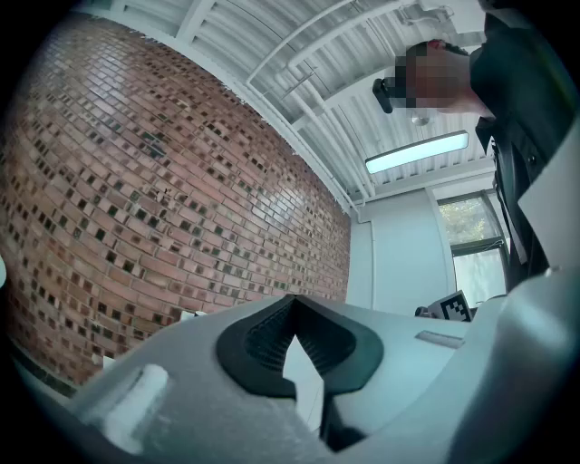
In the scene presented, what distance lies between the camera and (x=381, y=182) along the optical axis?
198.1cm

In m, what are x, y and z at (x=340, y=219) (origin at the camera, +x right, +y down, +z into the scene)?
(0.717, -0.119, 1.946)

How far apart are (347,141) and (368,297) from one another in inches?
75.80

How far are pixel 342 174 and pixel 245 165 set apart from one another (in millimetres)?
1693

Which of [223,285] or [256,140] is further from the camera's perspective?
[256,140]

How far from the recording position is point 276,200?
1.098 m

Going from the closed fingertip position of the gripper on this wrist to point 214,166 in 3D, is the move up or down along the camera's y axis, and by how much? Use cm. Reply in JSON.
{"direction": "up", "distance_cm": 44.0}

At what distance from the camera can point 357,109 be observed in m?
1.184

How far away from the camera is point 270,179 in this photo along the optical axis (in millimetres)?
1081

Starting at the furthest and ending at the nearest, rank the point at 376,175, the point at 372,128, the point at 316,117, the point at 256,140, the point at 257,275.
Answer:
1. the point at 376,175
2. the point at 372,128
3. the point at 316,117
4. the point at 256,140
5. the point at 257,275

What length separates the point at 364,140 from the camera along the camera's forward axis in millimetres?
1487

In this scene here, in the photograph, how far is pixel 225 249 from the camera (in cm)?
74.4

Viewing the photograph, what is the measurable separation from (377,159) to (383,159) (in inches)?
2.82

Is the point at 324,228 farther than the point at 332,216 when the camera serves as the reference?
No

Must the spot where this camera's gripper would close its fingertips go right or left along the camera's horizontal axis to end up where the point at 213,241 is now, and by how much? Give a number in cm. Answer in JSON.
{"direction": "left", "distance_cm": 44.1}

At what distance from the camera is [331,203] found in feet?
5.970

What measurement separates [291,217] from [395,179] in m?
1.932

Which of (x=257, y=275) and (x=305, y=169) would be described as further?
(x=305, y=169)

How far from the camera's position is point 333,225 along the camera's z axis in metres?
1.762

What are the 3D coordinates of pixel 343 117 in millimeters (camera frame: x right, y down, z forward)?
(613, -1317, 1315)

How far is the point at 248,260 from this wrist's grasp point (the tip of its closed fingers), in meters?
0.799

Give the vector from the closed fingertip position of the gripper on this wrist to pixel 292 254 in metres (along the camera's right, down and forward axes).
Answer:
(-0.001, 0.167, 1.020)

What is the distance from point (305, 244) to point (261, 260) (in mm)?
505

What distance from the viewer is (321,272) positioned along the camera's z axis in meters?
1.396

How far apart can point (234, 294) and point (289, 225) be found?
682 millimetres

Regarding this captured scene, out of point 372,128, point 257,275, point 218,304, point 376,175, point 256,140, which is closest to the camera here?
point 218,304

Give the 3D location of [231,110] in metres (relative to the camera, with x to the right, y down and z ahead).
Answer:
(-0.494, -0.975, 0.873)
